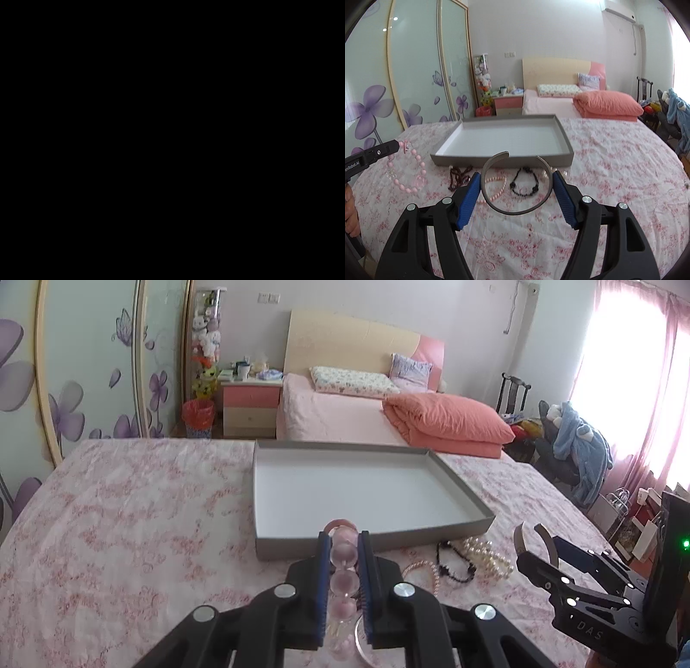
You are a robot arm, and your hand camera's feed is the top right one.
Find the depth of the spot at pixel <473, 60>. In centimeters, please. about 190.5 cm
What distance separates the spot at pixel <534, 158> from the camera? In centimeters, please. about 25.1 cm
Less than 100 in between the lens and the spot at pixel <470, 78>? yes
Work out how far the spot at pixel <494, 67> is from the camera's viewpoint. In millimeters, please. about 2036 mm
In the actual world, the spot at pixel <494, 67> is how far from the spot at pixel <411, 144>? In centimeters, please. about 207.3 cm
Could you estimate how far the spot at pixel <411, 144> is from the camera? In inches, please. about 15.3 in
